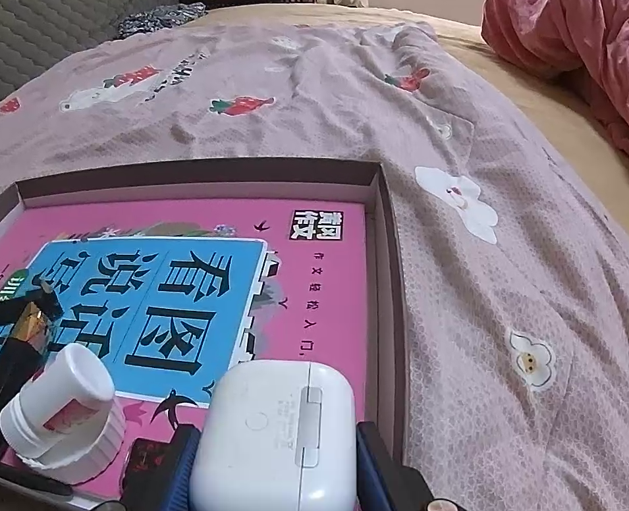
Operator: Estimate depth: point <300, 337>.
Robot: 18.3 centimeters
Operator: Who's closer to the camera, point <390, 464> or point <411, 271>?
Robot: point <390, 464>
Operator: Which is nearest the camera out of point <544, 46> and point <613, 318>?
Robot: point <613, 318>
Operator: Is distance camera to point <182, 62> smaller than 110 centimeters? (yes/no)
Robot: yes
